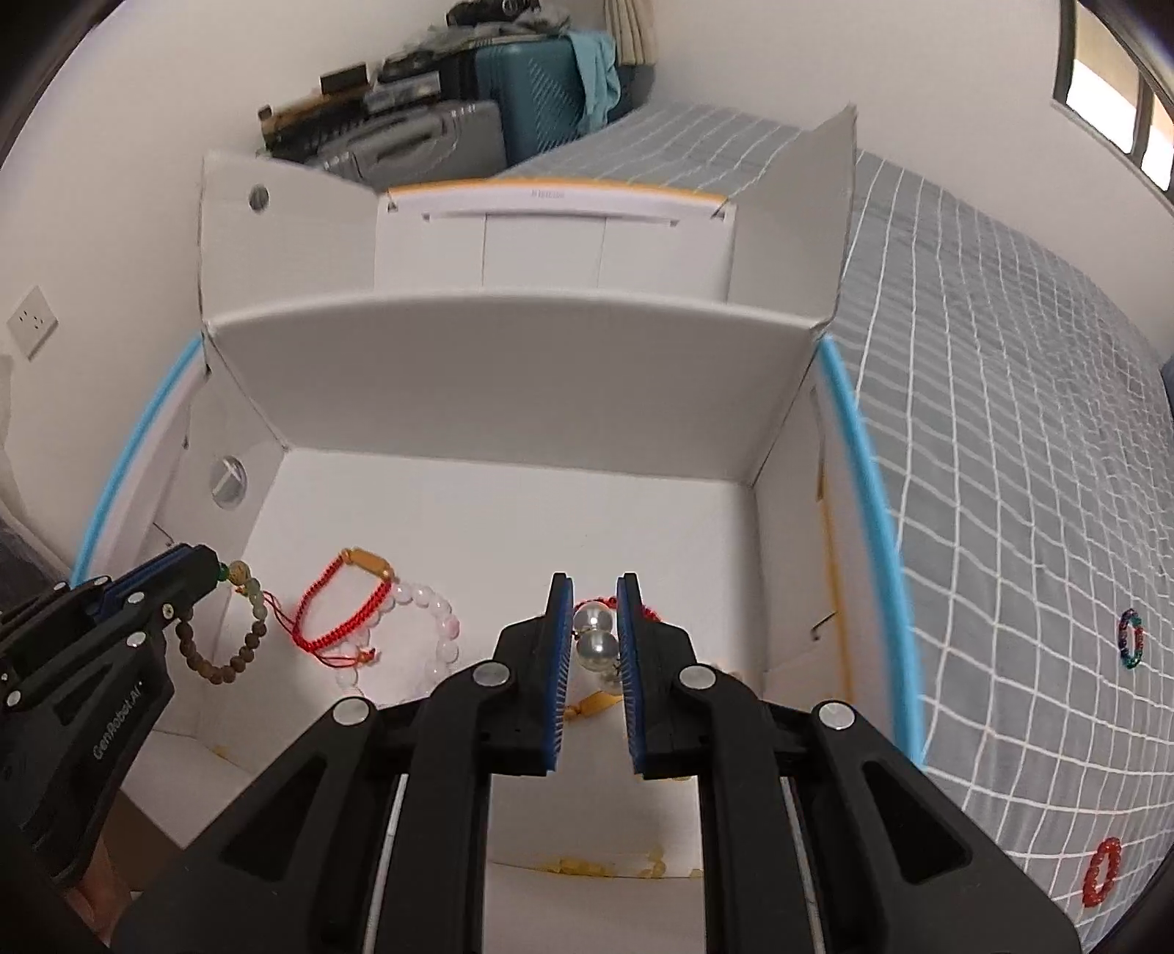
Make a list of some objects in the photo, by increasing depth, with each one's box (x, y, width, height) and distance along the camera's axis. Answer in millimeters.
- red string bracelet: [264, 548, 132, 120], 220 mm
- white cardboard box: [77, 110, 839, 841], 220 mm
- gray suitcase: [306, 101, 201, 91], 565 mm

